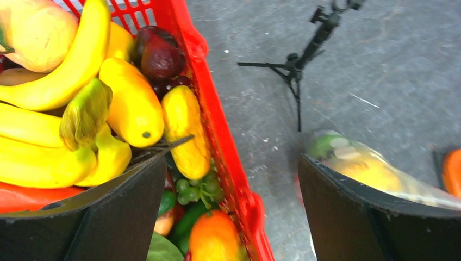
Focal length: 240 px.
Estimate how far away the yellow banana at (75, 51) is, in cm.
25.1
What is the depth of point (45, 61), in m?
0.245
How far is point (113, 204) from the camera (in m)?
0.084
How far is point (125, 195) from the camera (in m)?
0.093
